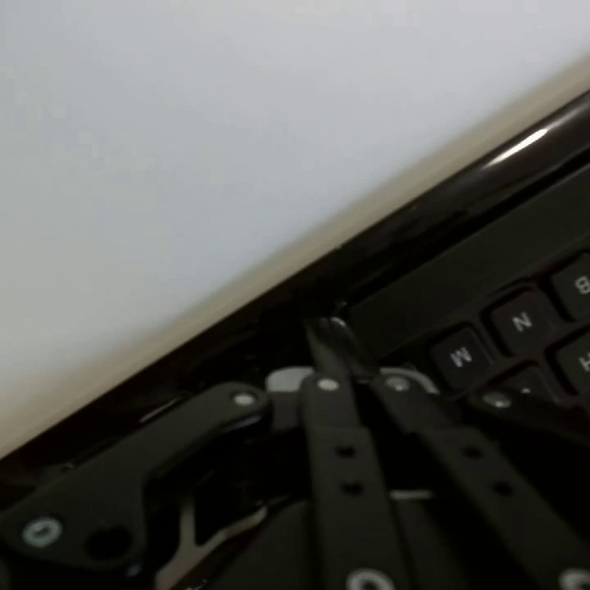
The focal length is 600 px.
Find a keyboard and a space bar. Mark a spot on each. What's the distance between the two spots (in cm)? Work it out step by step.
Keyboard: at (539, 285), depth ≈ 16.5 cm
Space bar: at (499, 255), depth ≈ 16.2 cm
Difference across the image ≈ 1.5 cm
Depth difference = 16.5 − 16.2 = 0.3 cm
Total distance = √(difference across the image² + depth difference²) = √(1.5² + 0.3²) = 1.5 cm
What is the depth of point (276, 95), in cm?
16.9
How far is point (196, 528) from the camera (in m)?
0.115
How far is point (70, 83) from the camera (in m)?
0.169
